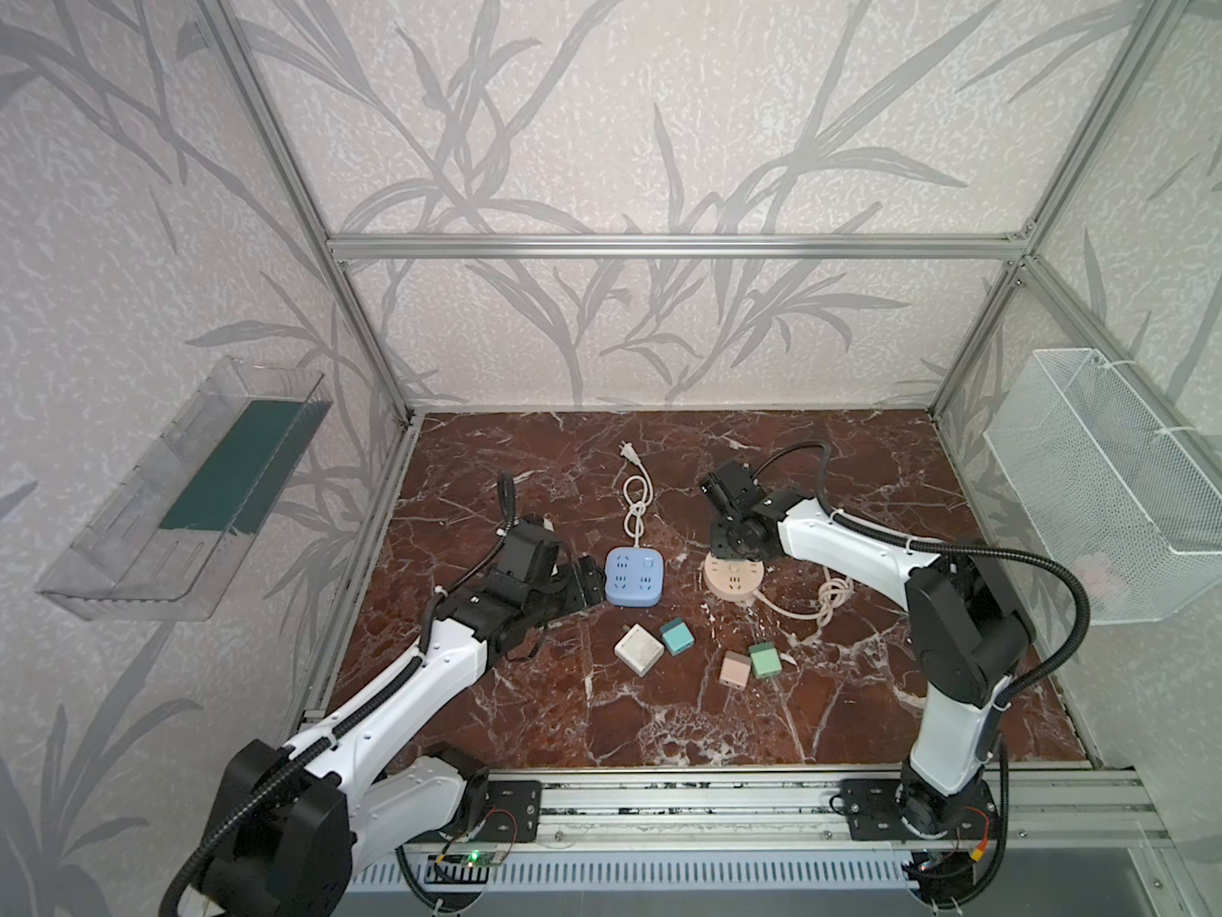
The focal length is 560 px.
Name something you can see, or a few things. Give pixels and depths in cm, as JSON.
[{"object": "white cube adapter", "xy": [639, 650], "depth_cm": 86.7}, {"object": "white cable of blue strip", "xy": [637, 491], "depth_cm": 110.2}, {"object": "teal cube adapter", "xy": [679, 637], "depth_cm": 89.3}, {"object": "white plug of blue strip", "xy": [627, 450], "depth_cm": 114.4}]
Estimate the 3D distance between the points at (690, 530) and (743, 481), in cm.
30.8
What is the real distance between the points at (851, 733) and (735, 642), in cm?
20.6
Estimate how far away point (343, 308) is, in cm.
103.6
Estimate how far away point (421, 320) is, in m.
1.103
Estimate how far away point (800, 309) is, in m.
1.092
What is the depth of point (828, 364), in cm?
121.4
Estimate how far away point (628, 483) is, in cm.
110.9
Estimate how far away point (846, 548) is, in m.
0.588
